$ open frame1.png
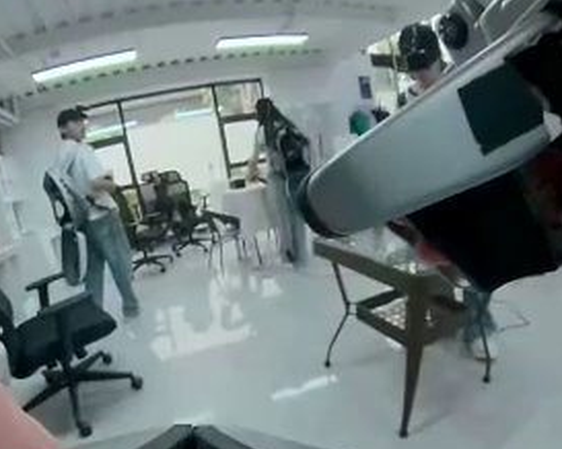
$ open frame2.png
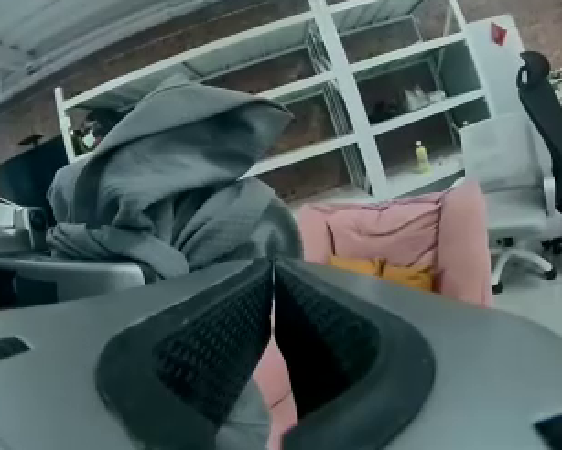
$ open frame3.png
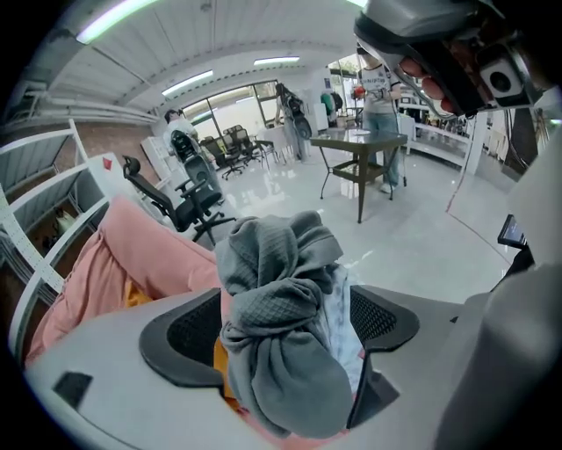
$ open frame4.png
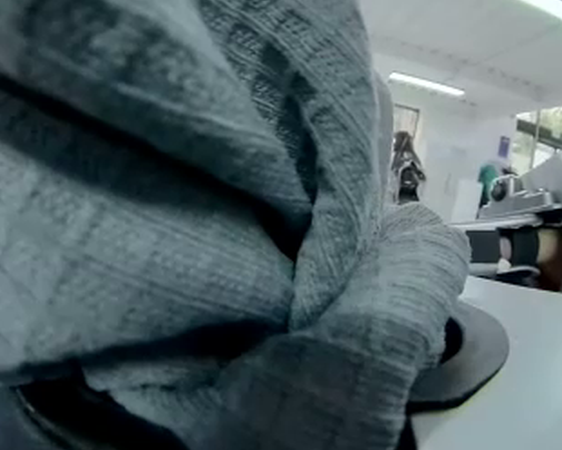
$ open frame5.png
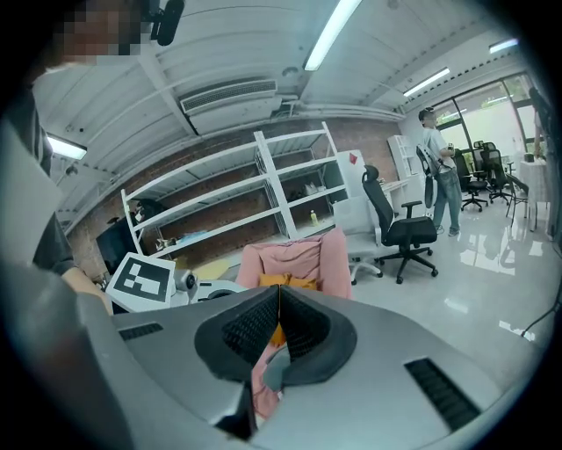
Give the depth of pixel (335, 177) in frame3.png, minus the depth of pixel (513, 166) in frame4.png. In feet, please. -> -12.2 ft
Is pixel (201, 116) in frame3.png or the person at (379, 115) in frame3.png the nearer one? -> the person at (379, 115) in frame3.png
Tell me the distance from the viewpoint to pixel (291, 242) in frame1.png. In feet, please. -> 9.7 ft
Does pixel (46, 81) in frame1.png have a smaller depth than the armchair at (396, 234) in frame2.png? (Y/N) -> N
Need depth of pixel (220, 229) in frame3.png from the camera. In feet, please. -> 4.9 ft
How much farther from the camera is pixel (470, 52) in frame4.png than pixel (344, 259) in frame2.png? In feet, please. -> 6.0 ft
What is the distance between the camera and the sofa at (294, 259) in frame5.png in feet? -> 2.3 ft
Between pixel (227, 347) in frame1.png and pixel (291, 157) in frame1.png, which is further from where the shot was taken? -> pixel (291, 157) in frame1.png
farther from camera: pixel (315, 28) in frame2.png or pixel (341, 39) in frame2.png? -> pixel (341, 39) in frame2.png
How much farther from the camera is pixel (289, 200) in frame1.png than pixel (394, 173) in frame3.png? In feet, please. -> 5.5 ft
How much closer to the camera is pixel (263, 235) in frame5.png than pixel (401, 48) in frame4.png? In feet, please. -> 2.9 ft
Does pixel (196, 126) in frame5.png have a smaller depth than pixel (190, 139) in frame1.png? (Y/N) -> Y
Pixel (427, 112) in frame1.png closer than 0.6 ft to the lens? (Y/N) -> Y
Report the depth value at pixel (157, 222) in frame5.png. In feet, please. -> 4.5 ft
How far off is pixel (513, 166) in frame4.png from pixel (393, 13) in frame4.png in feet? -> 17.9 ft
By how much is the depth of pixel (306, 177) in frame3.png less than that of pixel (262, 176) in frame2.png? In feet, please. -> 1.1 ft
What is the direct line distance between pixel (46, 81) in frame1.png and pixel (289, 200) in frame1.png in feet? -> 13.0 ft
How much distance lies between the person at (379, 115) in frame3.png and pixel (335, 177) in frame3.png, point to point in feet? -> 3.2 ft
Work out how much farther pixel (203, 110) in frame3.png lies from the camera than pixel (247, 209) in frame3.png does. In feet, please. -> 4.8 ft
